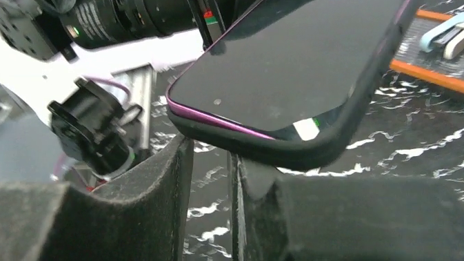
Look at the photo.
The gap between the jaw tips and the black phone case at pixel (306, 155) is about 2.6 inches.
